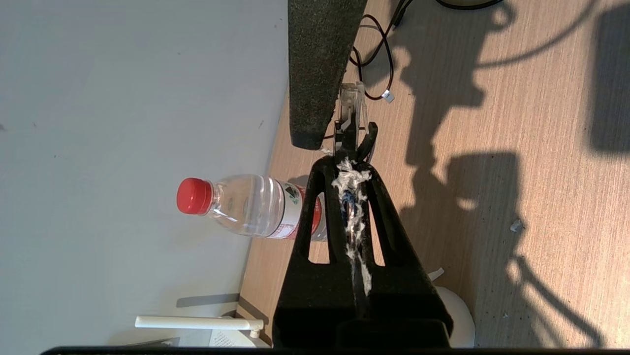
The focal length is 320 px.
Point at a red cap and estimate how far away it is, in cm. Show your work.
Pixel: (195, 189)
Edge pixels: (176, 195), (212, 195)
Apparent size = 212 − 176 = 36 px
Real size ≈ 3.2 cm
Distance from the camera = focal length × real size / apparent size = 320 × 3.2 / 36 = 28.4 cm
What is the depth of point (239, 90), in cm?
50.1
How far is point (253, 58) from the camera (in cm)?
51.1
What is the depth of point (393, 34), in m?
0.419
